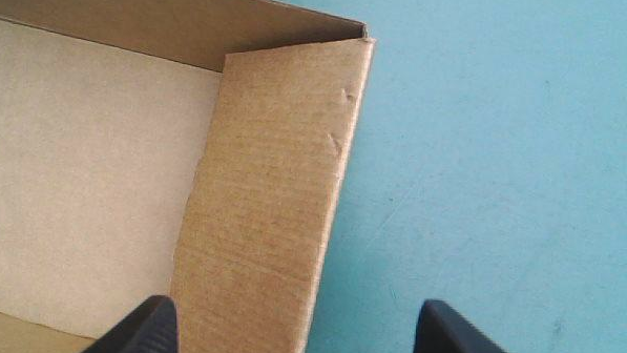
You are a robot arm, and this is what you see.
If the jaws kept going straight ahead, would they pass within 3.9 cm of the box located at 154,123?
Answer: no
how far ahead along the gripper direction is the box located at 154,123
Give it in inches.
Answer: 8.3
